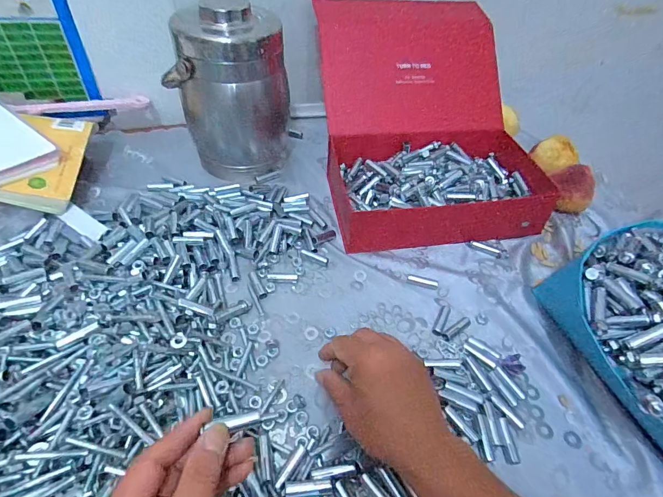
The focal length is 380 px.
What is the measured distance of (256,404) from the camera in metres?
0.383

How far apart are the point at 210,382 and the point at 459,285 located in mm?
318

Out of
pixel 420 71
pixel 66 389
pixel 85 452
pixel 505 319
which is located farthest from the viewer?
pixel 420 71

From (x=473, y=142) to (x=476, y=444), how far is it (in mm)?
459

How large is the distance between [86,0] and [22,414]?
577 mm

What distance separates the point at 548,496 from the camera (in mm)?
337

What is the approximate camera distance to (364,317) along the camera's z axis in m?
0.461

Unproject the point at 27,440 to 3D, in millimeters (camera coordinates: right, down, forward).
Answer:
(-256, 162, 331)

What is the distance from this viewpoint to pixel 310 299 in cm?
47.7

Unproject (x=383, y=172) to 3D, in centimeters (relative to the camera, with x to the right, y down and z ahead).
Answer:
(7.8, -11.5, 57.8)

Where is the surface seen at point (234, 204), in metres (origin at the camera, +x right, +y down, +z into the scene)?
(-0.142, -0.065, 0.563)

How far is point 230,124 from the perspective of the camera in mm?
576

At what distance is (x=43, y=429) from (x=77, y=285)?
14.5 cm

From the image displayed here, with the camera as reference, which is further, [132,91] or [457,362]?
[132,91]

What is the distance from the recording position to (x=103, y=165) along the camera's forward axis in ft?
2.054

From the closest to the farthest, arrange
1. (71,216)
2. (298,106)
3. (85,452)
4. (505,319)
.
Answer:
1. (85,452)
2. (505,319)
3. (71,216)
4. (298,106)

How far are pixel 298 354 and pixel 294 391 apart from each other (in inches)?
1.62

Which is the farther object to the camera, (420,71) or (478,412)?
(420,71)

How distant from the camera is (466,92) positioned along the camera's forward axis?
62.2cm

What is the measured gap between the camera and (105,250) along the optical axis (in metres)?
0.470

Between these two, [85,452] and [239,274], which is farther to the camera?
[239,274]

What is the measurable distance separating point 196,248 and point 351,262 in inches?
7.87

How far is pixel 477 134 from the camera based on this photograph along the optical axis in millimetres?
626
